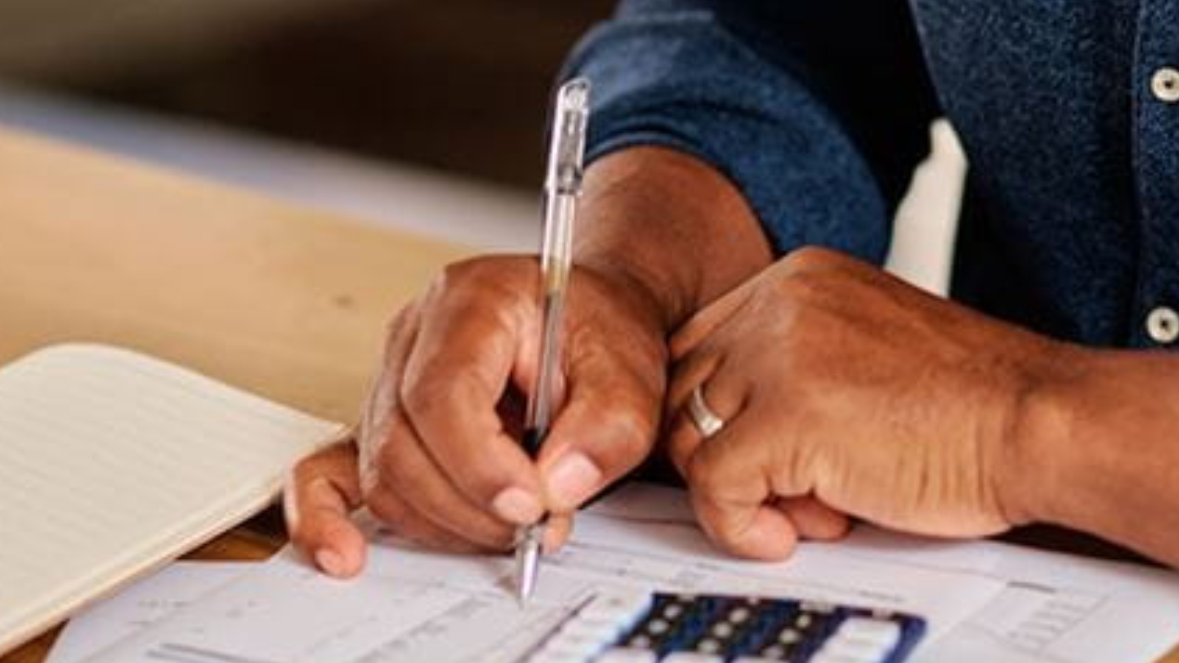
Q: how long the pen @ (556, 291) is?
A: approx. 13.8 cm
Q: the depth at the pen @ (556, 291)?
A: approx. 117.2 cm
